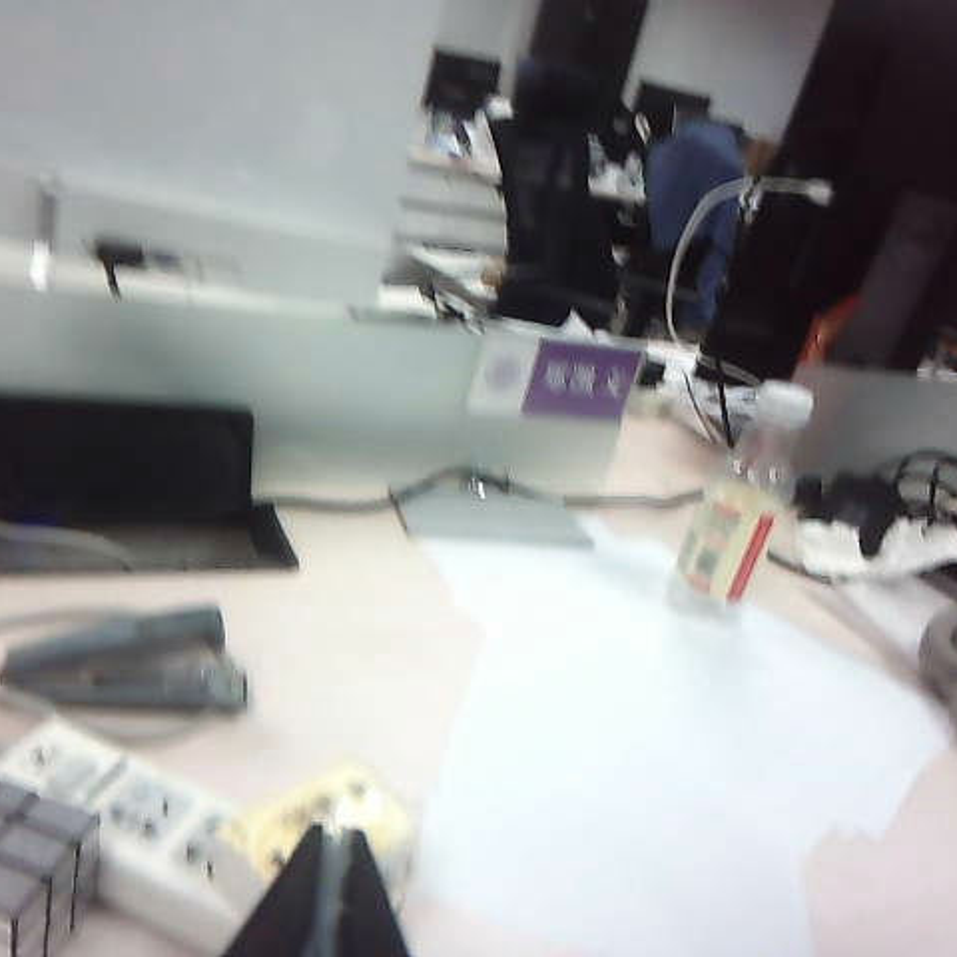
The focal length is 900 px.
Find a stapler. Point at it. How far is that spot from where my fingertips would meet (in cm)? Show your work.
Where the fingertips would meet: pixel (335, 843), depth ≈ 9.5 cm
Stapler: pixel (164, 662), depth ≈ 52.6 cm
Ahead = object depth − fingertip depth = 52.6 − 9.5 = 43.1 cm
Right of the fingertips ≈ -14.1 cm
Down from the fingertips ≈ 6.8 cm
Distance = √(ahead² + right² + down²) = √(43.1² + (-14.1)² + 6.8²) = 45.9 cm
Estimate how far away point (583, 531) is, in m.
0.855
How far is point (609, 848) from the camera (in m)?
0.498
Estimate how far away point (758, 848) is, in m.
0.523
